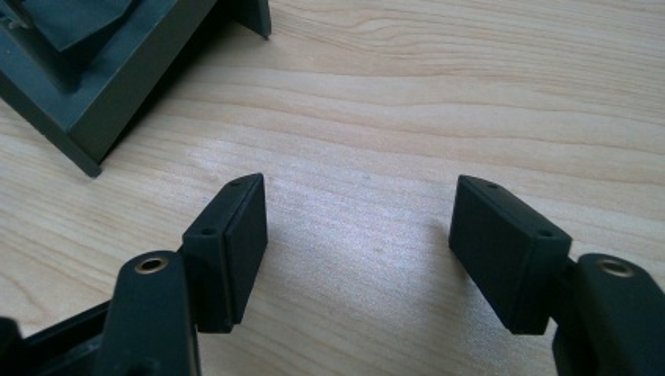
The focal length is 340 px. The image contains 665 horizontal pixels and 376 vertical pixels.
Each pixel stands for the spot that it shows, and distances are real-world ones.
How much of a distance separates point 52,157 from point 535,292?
0.501ft

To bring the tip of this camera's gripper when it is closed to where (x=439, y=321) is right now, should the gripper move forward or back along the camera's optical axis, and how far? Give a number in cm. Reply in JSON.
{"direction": "back", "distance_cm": 1.8}

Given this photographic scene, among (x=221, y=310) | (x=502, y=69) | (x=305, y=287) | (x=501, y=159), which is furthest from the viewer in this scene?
(x=502, y=69)

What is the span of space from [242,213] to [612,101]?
0.497 ft

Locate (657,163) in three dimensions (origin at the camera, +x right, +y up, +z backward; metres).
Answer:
(0.116, 0.009, -0.121)

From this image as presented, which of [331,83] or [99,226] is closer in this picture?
[99,226]

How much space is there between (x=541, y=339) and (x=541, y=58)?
118 mm

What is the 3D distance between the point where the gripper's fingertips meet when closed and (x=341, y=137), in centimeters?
2.9

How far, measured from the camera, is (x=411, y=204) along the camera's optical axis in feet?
0.367

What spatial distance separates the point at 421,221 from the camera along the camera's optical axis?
109mm

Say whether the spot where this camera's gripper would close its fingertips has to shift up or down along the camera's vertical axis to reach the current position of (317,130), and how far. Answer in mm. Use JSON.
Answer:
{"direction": "up", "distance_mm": 28}

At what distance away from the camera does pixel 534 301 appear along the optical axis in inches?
2.59

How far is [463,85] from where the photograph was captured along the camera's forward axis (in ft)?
0.457

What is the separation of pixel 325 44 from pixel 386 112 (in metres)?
0.046

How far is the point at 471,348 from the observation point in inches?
3.57

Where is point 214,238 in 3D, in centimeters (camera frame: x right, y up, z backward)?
(-2.1, -0.9, -6.1)

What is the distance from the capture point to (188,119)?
0.426ft

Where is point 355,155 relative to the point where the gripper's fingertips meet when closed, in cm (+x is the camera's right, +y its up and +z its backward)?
(-0.1, 1.8, -0.9)

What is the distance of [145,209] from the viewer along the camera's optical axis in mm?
111

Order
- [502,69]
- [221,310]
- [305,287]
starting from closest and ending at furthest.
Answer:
[221,310] < [305,287] < [502,69]

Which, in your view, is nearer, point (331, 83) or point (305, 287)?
point (305, 287)

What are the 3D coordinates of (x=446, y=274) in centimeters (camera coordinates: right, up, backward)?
(3.4, -2.6, -10.1)

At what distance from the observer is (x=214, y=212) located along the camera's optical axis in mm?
71

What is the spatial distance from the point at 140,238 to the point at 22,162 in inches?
2.26

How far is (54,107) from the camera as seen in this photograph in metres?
0.110

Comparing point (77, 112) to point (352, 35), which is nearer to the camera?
point (77, 112)

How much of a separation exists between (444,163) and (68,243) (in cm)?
12.5
